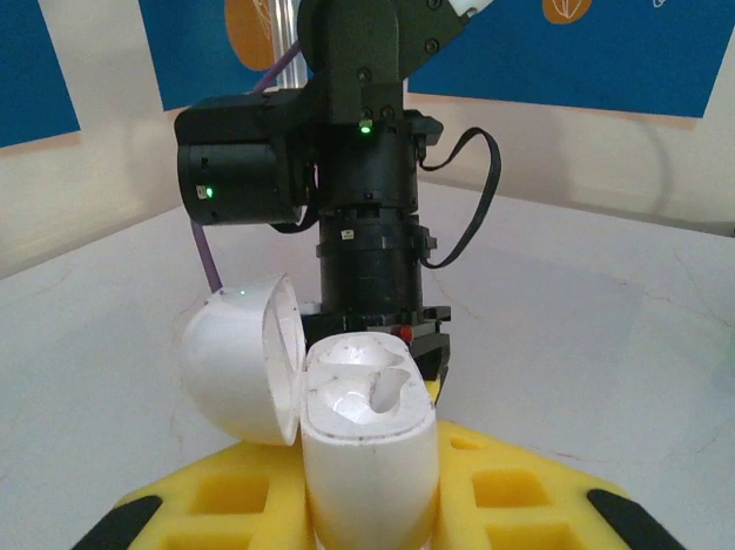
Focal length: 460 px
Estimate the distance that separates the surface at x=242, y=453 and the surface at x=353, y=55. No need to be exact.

175 millimetres

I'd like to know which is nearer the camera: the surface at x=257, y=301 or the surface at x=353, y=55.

The surface at x=257, y=301

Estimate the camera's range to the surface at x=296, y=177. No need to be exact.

248 millimetres

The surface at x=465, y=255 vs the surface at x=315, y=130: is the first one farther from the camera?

Yes

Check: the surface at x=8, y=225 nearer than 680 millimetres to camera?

Yes

